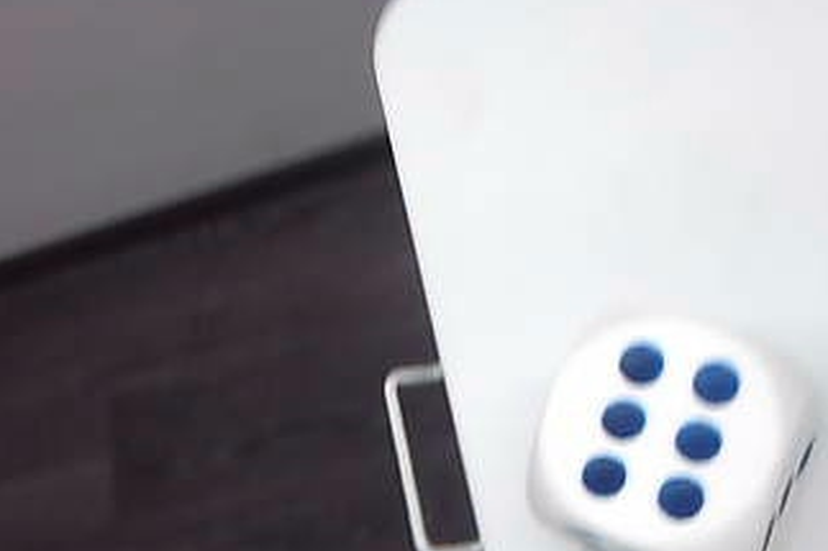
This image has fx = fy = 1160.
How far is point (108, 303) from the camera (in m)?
1.48
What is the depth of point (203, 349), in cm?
141.0
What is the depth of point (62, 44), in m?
1.10
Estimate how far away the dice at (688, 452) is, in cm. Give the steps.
True size ≈ 8.2 cm
Edges: (550, 398), (791, 492)
Apparent size = √((791 − 550)² + (492 − 398)²) = 259 px
Distance from the camera = focal length × true size ÷ apparent size = 1160 × 8.2 ÷ 259 = 36.7 cm
